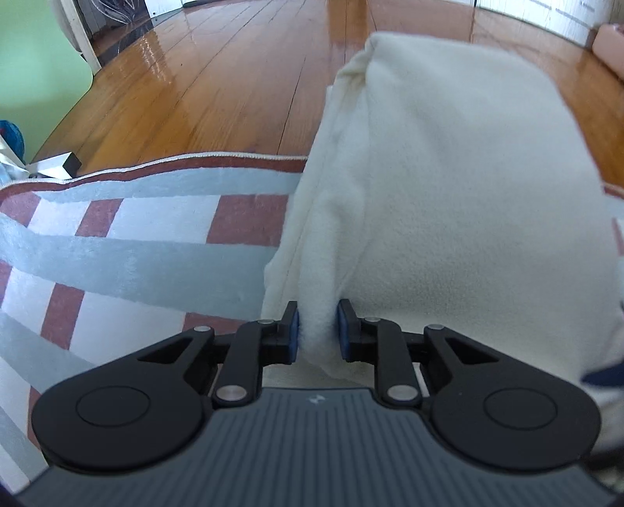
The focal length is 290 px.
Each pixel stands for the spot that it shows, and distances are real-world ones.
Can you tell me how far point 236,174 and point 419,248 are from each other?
20.8 cm

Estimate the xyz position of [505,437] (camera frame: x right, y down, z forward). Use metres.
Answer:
(0.040, 0.038, 0.042)

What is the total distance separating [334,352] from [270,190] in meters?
0.176

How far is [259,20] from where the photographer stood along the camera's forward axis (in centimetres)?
57.2

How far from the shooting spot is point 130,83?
1.561 feet

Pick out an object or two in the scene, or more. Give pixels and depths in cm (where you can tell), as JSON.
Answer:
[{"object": "glossy honey-brown wooden plank floor", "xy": [218, 86], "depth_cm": 38.5}, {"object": "cream-white fleece garment", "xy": [449, 203]}]

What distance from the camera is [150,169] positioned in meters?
0.304

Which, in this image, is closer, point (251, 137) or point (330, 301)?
point (330, 301)

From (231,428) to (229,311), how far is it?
16.9 centimetres

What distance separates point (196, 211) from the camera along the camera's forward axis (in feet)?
0.863

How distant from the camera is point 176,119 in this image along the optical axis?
35.2cm

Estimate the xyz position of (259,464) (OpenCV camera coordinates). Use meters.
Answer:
(-0.011, 0.038, 0.043)

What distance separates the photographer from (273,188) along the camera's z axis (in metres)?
0.268

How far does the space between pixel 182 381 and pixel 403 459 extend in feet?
0.179

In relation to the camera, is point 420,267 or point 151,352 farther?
point 420,267

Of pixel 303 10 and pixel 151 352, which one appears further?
pixel 303 10

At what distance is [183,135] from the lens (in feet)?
1.077

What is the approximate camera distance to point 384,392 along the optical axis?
0.063 m
